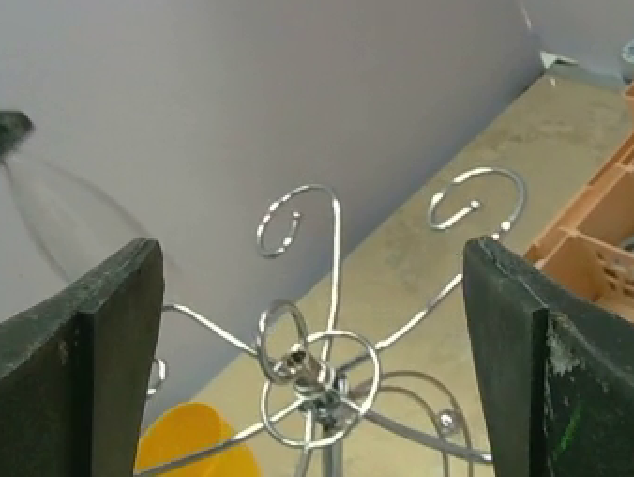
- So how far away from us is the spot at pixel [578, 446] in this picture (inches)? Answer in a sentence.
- The distance from the camera to the spot at pixel [578, 446] is 3.4 inches.
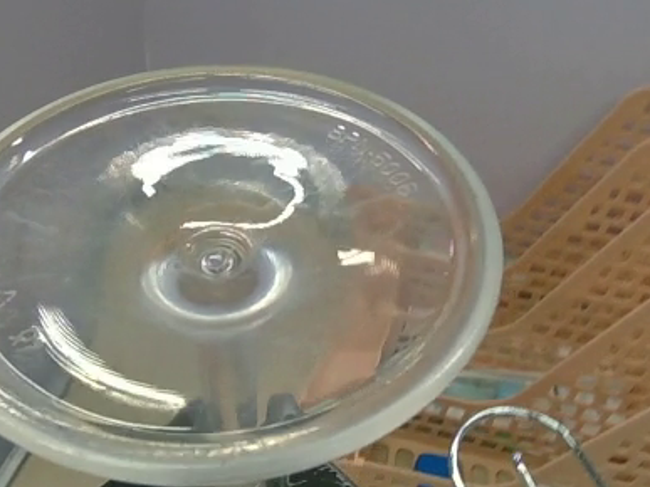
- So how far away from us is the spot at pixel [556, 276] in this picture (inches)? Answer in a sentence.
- The distance from the camera to the spot at pixel [556, 276] is 25.8 inches.
